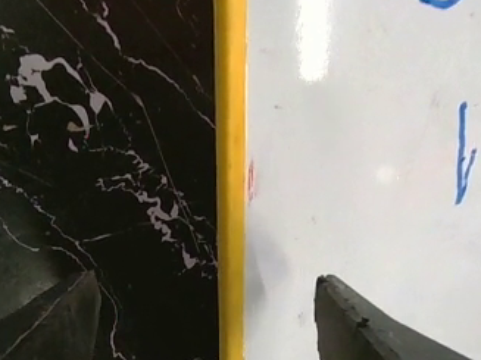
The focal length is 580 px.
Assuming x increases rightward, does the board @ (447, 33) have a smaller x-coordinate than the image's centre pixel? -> no
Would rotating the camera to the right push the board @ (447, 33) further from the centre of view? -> no
